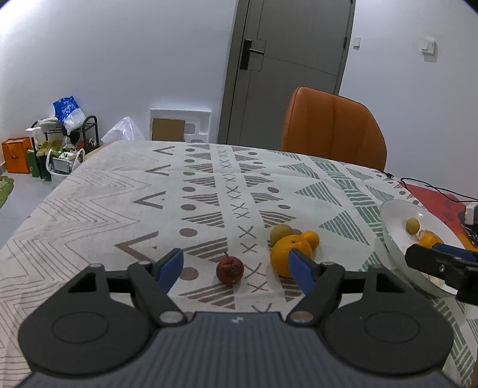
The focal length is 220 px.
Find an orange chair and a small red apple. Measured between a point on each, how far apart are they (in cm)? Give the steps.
Orange chair: at (332, 128), depth ≈ 74.5 cm
Small red apple: at (230, 270), depth ≈ 19.0 cm
Offset in the image plane ≈ 48.5 cm
Depth offset = 74.5 - 19.0 = 55.5 cm
Total distance = sqrt(offset in the image plane^2 + depth offset^2) = sqrt(48.5^2 + 55.5^2) = 73.7 cm
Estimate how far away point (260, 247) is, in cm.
23.7
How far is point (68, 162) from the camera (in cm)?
118.5
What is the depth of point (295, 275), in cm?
12.4
